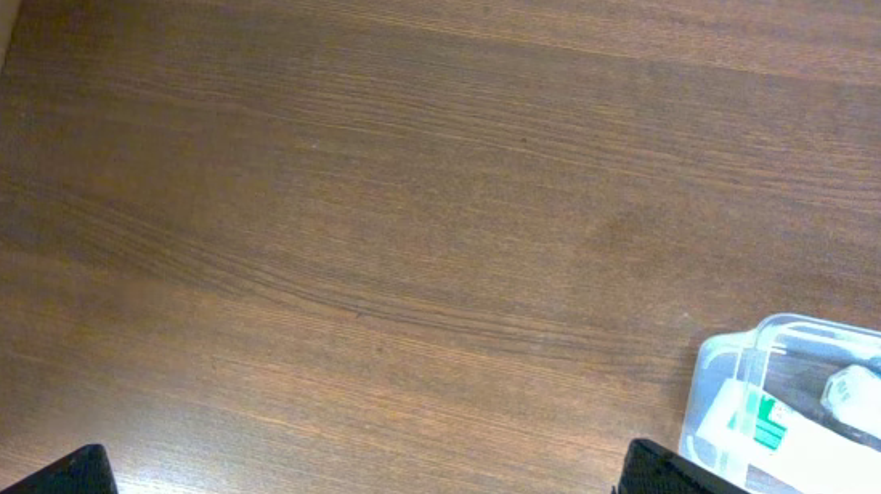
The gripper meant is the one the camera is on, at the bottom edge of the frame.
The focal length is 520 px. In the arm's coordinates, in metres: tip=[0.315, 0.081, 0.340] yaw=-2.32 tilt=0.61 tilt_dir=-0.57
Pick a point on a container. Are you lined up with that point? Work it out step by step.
Container: at (772, 437)
Spot straight below the gripper: (423, 385)
Offset right in the picture ≈ 0.252 m
Offset up in the picture ≈ -0.032 m
Picture right, in the arm's axes = (cos(yaw), sin(yaw)) = (cos(-2.32), sin(-2.32)) = (-0.681, -0.732)
Picture up, in the arm's axes = (-sin(yaw), cos(yaw)) = (0.732, -0.681)
Move = offset right * picture right + offset up * picture up = 0.252 * (-0.681, -0.732) + (-0.032) * (0.732, -0.681) = (-0.195, -0.163) m
New position = tip + move = (0.315, 0.081) + (-0.195, -0.163) = (0.120, -0.082) m
Length of the move = sqrt((-0.195)^2 + (-0.163)^2) = 0.254 m
Lined up (within 0.02 m)? 0.254 >= 0.02, so no
